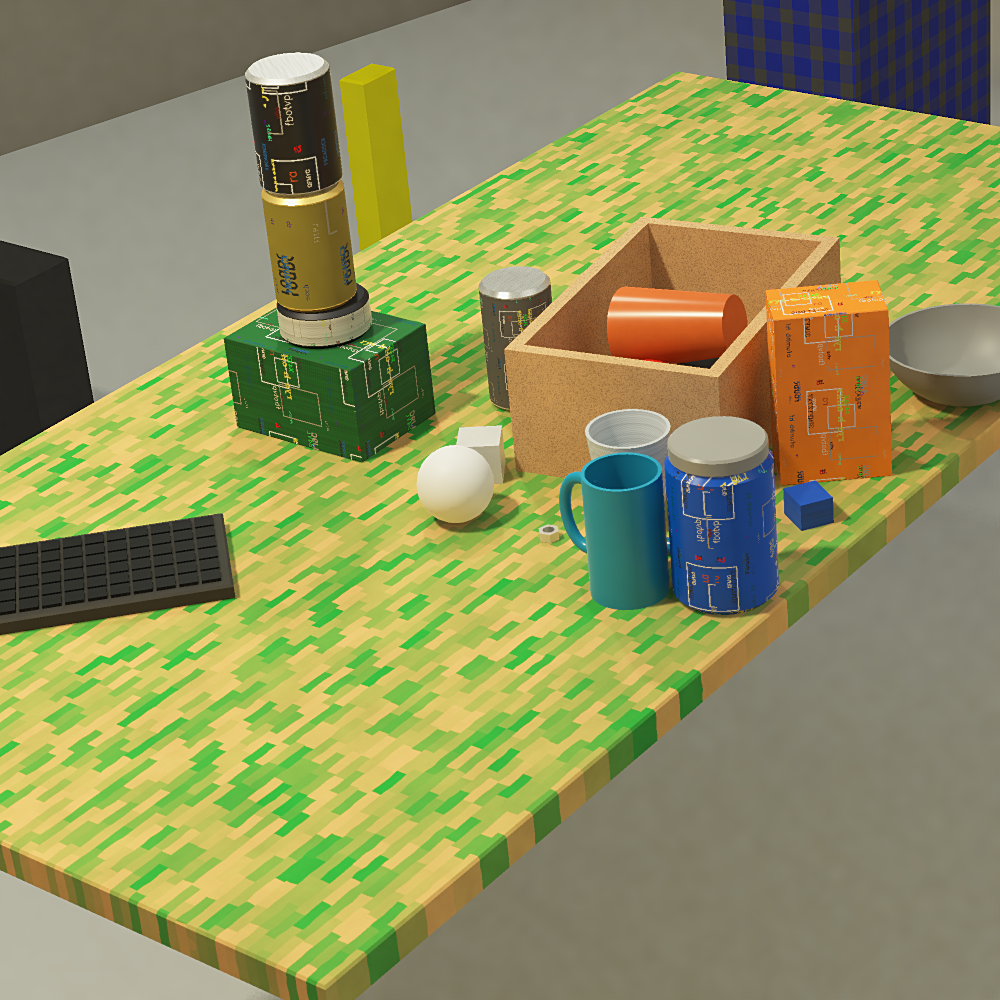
Operator: Which is closer to where the photo was taken from, the surface at column 905, row 546 or the can at column 294, row 124?
Robot: Should be the can at column 294, row 124.
Operator: From this vantage point, how far off is the ball at column 455, row 484, in m? A rough figure will do.
Robot: Somewhere near 2.3 metres.
Operator: Is the block at column 808, row 505 more than 3 metres from where the picture was taken? True or false?
Robot: False.
Operator: Can you tell how far the nut at column 549, row 533 is from the camera, in m? A rough figure will do.
Robot: Around 2.3 metres.
Operator: From where this photo was taken, how far away is the surface at column 56, row 163, in m? A rough figure will do.
Robot: Close to 5.5 metres.
Operator: dist the ball at column 455, row 484 to the block at column 808, row 505, in m? A rough figure will do.
Robot: It comes to 0.3 metres.
Operator: Distance, the can at column 294, row 124 to the nut at column 549, row 533, in m? A rough figure will do.
Robot: 0.4 metres or so.
